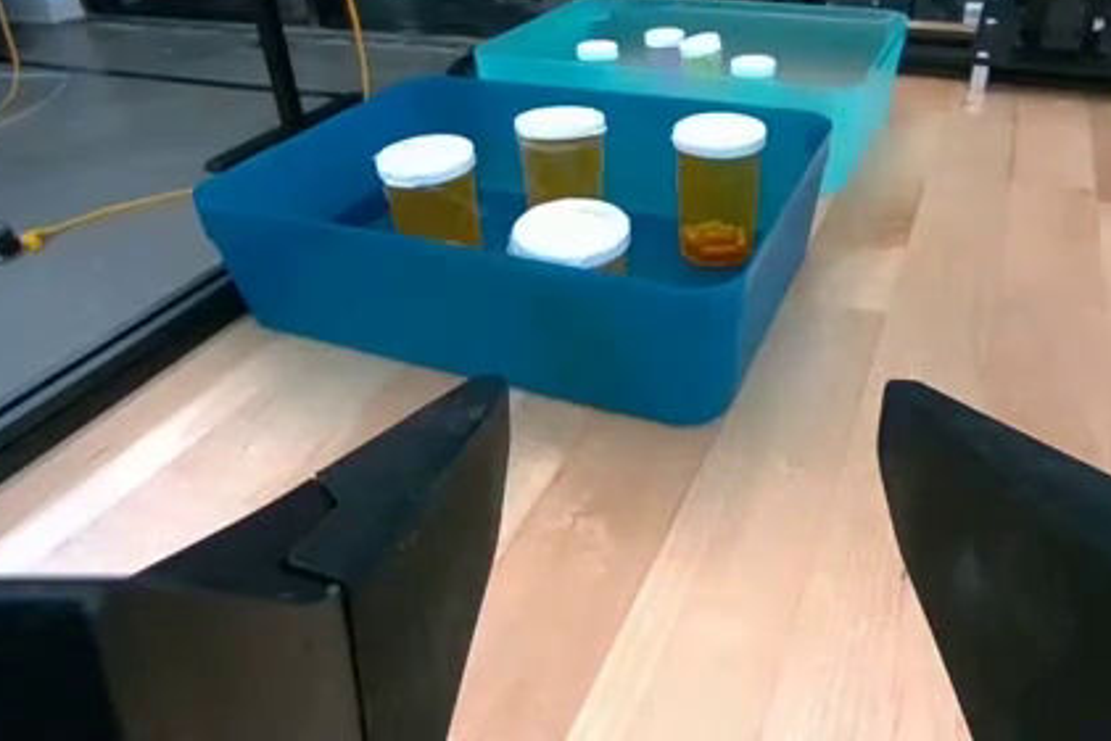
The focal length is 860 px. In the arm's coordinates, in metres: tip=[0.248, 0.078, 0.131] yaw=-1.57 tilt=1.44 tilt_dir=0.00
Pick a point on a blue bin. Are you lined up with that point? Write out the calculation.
Blue bin: pixel (634, 344)
Going straight down, the gripper lands: below the picture
Gap right in the picture ~ -0.007 m
Gap up in the picture ~ 0.175 m
Picture right, in the arm's axes = (cos(yaw), sin(yaw)) = (cos(-1.57), sin(-1.57)) = (0.001, -1.000)
Picture up, in the arm's axes = (-sin(yaw), cos(yaw)) = (1.000, 0.001)
Move = gap right * picture right + gap up * picture up = -0.007 * (0.001, -1.000) + 0.175 * (1.000, 0.001) = (0.175, 0.007) m
New position = tip + move = (0.248, 0.078) + (0.175, 0.007) = (0.423, 0.085) m
Distance to move = sqrt(0.175**2 + 0.007**2) = 0.175 m
Lined up (within 0.02 m)? 0.175 >= 0.02, so no
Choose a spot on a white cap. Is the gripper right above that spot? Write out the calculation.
White cap: pixel (571, 230)
Going straight down, the gripper lands: below the picture
Gap right in the picture ~ -0.030 m
Gap up in the picture ~ 0.208 m
Picture right, in the arm's axes = (cos(yaw), sin(yaw)) = (cos(-1.57), sin(-1.57)) = (0.001, -1.000)
Picture up, in the arm's axes = (-sin(yaw), cos(yaw)) = (1.000, 0.001)
Move = gap right * picture right + gap up * picture up = -0.030 * (0.001, -1.000) + 0.208 * (1.000, 0.001) = (0.208, 0.030) m
New position = tip + move = (0.248, 0.078) + (0.208, 0.030) = (0.456, 0.108) m
Distance to move = sqrt(0.208**2 + 0.030**2) = 0.210 m
Lined up (within 0.02 m)? 0.210 >= 0.02, so no
